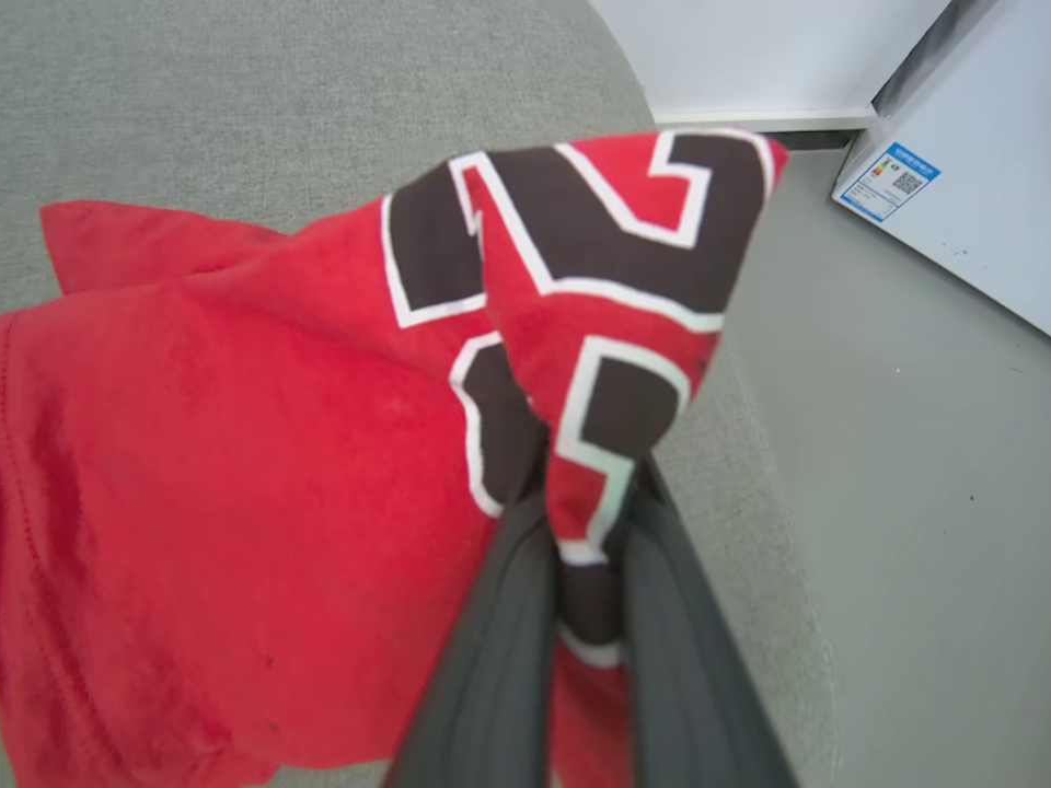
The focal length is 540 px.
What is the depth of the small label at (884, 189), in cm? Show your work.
Physical size ≈ 10.2 cm
Edge pixels: (861, 213), (918, 156)
Size in the image = sqrt((918 - 861)^2 + (213 - 156)^2) = 81 px
Depth = focal length * physical size / size in the image = 540 * 10.2 / 81 = 68.0 cm
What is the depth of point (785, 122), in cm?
71.7
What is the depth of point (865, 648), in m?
0.61
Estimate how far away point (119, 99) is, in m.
0.22
